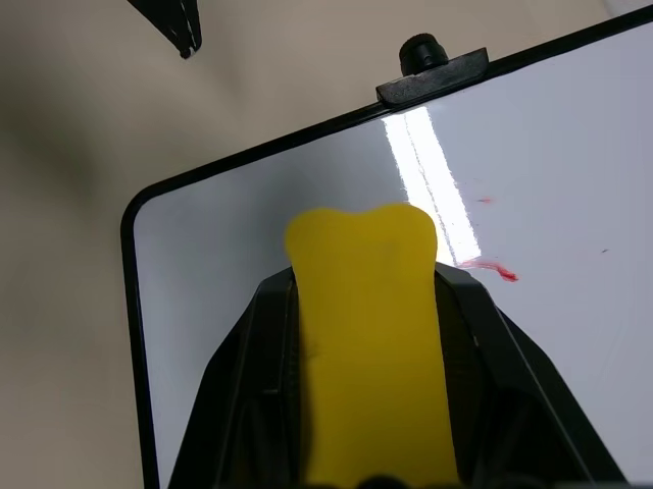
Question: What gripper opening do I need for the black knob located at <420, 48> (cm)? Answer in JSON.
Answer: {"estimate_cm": 1.3}

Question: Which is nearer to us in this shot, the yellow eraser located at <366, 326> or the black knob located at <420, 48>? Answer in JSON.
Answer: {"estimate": "yellow eraser"}

